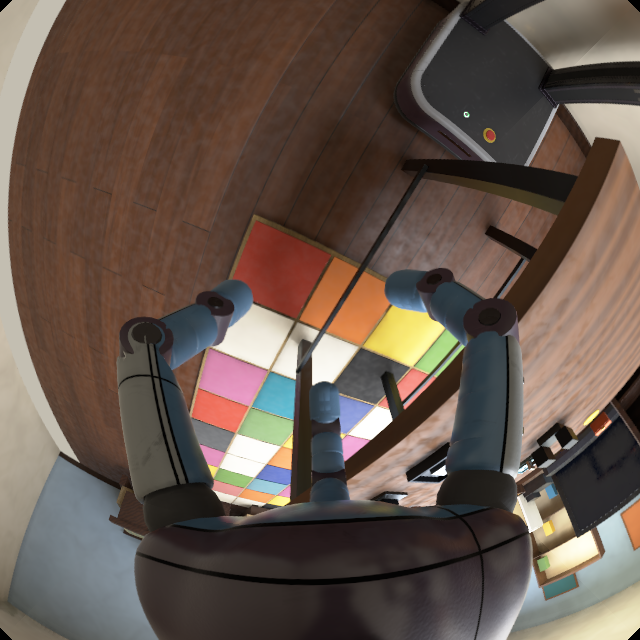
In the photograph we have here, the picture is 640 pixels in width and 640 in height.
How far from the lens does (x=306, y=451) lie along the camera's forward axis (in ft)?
2.424

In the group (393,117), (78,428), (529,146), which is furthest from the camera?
(78,428)

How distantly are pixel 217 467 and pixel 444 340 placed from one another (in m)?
2.019

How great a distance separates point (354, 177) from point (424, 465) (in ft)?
2.951

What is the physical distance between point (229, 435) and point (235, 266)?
1209mm

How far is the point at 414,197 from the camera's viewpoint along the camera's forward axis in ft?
2.955

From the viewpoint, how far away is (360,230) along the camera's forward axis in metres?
0.974

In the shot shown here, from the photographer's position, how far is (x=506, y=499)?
0.116 feet

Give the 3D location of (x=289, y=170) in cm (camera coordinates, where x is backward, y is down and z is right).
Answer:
(-84.5, -53.1, -10.8)

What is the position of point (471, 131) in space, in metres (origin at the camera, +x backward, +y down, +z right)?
(-0.553, -0.548, 0.440)

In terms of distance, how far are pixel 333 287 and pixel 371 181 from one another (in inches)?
17.45

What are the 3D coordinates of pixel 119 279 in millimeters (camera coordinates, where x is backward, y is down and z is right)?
(-1033, -196, -971)

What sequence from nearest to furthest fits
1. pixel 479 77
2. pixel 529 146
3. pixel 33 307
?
pixel 479 77, pixel 529 146, pixel 33 307

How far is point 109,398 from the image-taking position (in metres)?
1.516

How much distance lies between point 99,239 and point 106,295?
0.999ft

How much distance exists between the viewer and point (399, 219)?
3.115 ft

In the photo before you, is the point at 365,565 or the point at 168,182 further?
the point at 168,182

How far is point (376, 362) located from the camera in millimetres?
1296

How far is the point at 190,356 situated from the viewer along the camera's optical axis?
83 mm

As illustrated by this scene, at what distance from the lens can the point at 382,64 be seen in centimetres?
61.9

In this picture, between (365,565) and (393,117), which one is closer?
(365,565)

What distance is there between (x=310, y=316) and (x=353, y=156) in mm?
668

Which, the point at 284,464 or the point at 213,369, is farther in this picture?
the point at 284,464
